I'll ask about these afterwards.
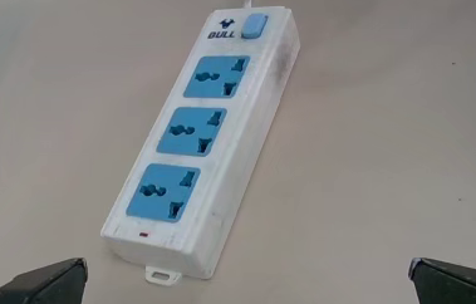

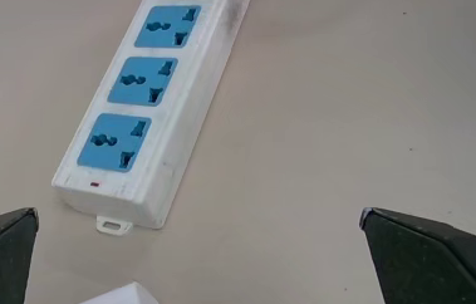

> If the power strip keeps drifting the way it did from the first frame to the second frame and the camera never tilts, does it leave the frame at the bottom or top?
top
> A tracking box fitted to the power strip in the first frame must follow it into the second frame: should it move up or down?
up
